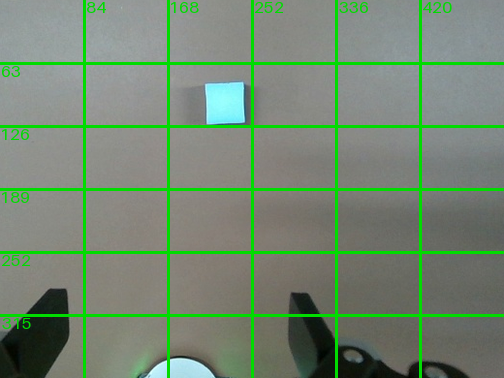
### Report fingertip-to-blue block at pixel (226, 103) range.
43.8 cm

